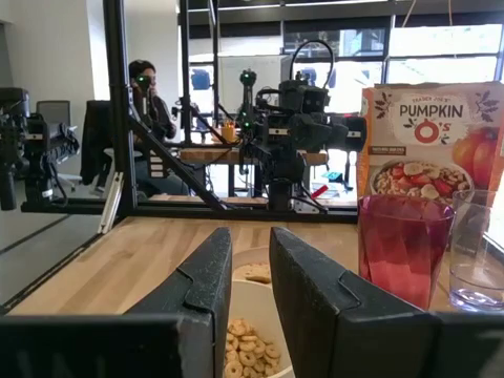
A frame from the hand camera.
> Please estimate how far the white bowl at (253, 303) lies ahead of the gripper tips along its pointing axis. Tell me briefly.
19.7 centimeters in the pointing direction.
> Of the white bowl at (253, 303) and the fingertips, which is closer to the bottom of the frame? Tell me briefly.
The white bowl at (253, 303) is closer to the bottom edge than the fingertips.
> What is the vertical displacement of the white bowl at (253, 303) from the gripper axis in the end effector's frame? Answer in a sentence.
Moving 18.5 centimeters down aligns it.
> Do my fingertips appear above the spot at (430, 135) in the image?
No.
